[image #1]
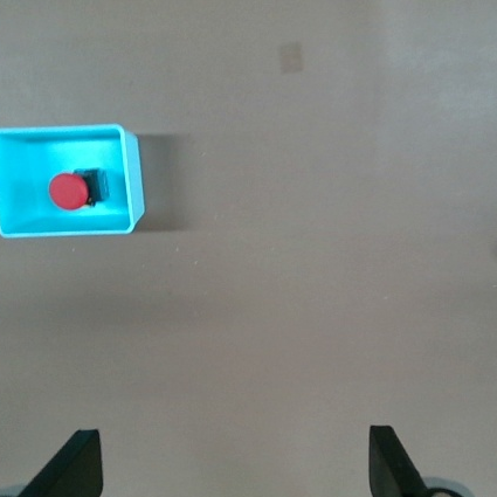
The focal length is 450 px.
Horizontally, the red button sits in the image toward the left.
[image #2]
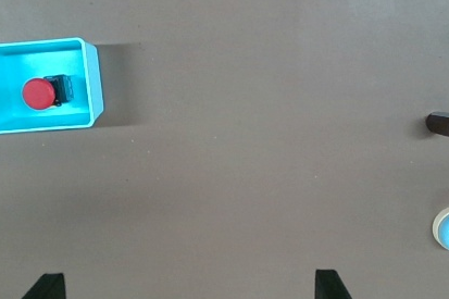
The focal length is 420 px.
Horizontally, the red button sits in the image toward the left.
